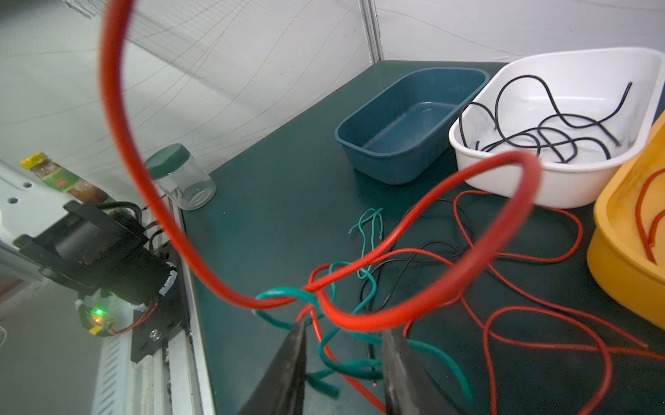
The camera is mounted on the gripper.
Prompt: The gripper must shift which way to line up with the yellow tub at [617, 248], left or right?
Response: right

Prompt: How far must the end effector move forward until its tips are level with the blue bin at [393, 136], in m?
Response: 0.386 m

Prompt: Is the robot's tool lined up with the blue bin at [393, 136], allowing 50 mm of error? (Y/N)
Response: N

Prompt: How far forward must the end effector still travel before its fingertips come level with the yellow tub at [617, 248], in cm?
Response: 5.9 cm

